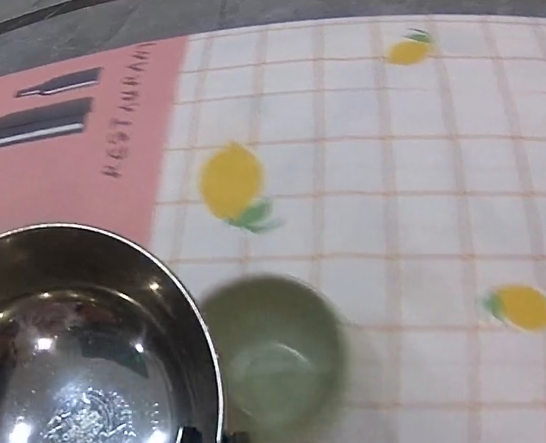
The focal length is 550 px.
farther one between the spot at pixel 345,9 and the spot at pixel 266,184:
The spot at pixel 345,9
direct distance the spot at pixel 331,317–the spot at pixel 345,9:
95.1 cm
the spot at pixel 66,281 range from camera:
17.4 cm
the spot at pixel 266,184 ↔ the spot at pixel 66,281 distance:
24.0 cm
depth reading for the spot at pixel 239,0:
116.7 cm
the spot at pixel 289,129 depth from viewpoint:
42.2 cm
